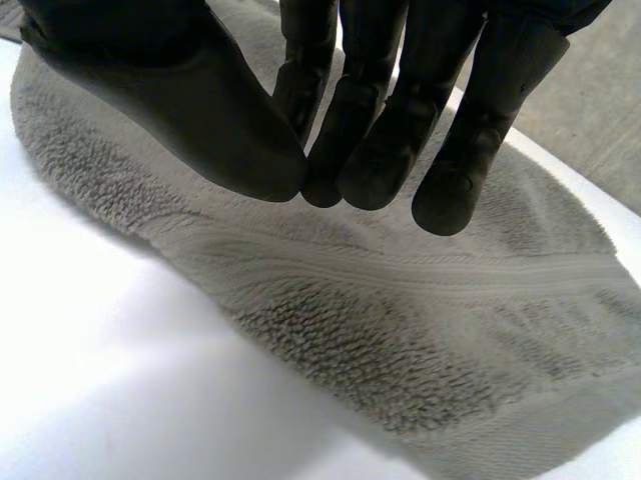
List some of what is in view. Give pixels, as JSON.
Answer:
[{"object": "towel", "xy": [401, 330]}]

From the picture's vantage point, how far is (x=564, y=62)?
0.572 metres

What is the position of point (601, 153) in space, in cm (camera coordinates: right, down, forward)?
(40.1, -11.8, 55.0)

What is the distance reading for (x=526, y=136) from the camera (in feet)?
2.033

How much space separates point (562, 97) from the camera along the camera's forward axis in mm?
579

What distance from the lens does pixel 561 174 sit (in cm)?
53.9

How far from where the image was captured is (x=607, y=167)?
21.54 inches

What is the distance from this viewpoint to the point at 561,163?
0.579 meters

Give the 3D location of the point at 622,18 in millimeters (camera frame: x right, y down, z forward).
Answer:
(403, -289, 518)

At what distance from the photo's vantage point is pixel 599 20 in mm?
535

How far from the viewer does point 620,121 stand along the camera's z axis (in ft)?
1.741
